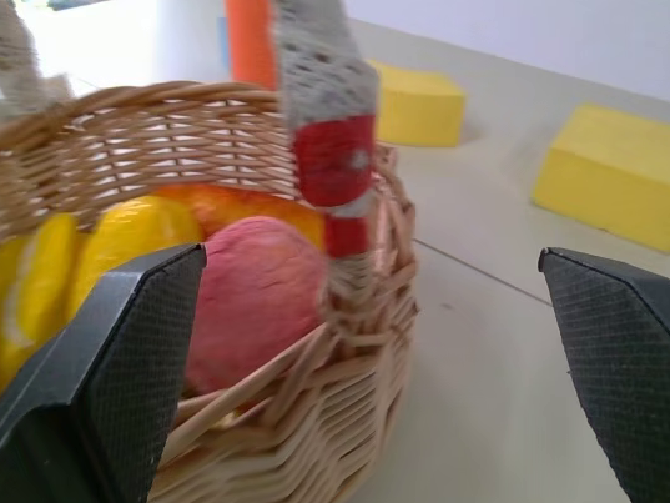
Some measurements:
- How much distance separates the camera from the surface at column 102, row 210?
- about 0.256 m
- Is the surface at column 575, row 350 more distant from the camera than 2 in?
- yes
